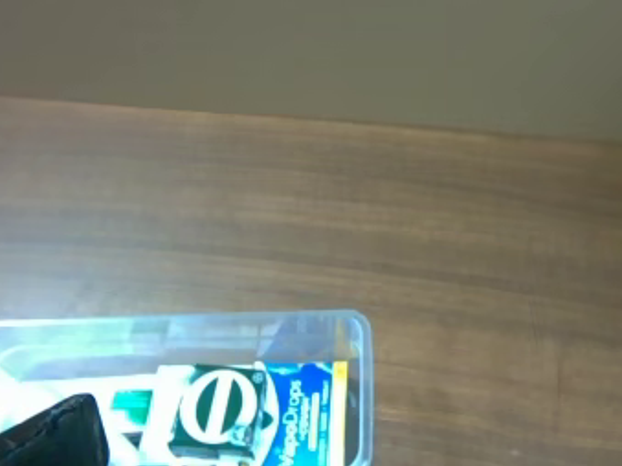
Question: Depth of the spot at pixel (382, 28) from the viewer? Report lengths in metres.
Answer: That's 0.650 metres.

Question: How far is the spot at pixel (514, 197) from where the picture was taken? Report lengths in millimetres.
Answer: Its depth is about 656 millimetres.

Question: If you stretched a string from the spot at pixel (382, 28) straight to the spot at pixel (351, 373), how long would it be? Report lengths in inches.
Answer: Straight line: 14.8 inches.

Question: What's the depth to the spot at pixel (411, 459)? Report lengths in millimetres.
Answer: 491 millimetres.

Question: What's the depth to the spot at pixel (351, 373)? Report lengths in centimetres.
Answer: About 51.1 centimetres.

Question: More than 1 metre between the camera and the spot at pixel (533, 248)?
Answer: No.

